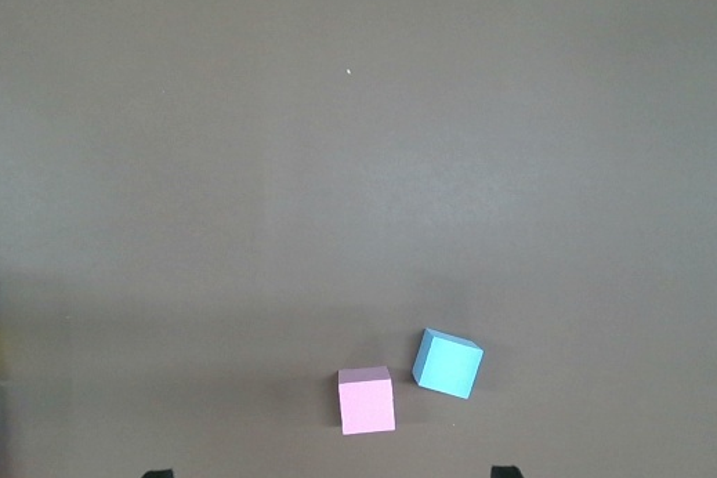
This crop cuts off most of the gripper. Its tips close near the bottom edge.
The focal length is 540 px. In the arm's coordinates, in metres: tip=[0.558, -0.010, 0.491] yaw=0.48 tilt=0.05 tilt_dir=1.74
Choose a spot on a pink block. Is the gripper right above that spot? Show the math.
Pink block: pixel (364, 387)
Where the gripper would land: (350, 304)
Error right in the picture: about 0.014 m
Error up in the picture: about -0.088 m
Picture right, in the arm's axes = (cos(yaw), sin(yaw)) = (cos(0.48), sin(0.48)) = (0.887, 0.462)
Picture up, in the arm's axes = (-sin(yaw), cos(yaw)) = (-0.462, 0.887)
Move = error right * picture right + error up * picture up = 0.014 * (0.887, 0.462) + (-0.088) * (-0.462, 0.887) = (0.053, -0.072) m
Target = tip + move = (0.558, -0.010) + (0.053, -0.072) = (0.611, -0.082) m
Length of the move = sqrt(0.053^2 + (-0.072)^2) = 0.089 m
Lined up (within 0.02 m)? 0.089 >= 0.02, so no
